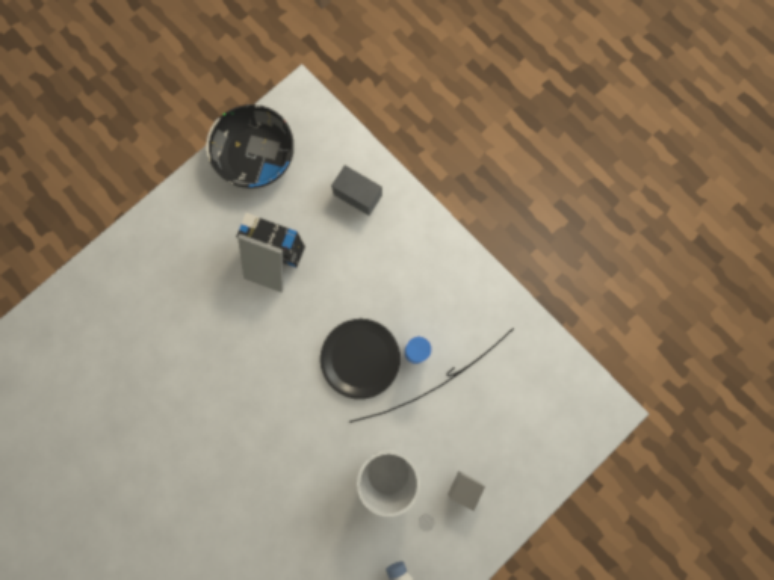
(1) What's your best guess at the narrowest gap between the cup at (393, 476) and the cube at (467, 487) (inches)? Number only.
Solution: 2.3
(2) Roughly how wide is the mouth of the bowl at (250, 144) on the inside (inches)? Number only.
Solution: 5.5
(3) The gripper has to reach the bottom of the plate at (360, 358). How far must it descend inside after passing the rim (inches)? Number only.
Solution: 0.3
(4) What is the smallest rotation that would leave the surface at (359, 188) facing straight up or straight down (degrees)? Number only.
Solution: 0
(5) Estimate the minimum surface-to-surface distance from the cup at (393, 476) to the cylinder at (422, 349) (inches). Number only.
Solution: 5.2
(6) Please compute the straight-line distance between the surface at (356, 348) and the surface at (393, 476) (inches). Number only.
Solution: 8.4
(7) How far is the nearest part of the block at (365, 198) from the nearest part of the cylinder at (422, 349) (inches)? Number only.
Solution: 8.9
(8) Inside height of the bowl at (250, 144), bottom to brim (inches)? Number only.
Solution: 1.5
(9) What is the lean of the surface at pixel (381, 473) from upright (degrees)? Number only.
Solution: 90
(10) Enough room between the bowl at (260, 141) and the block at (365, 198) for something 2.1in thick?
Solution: Yes.
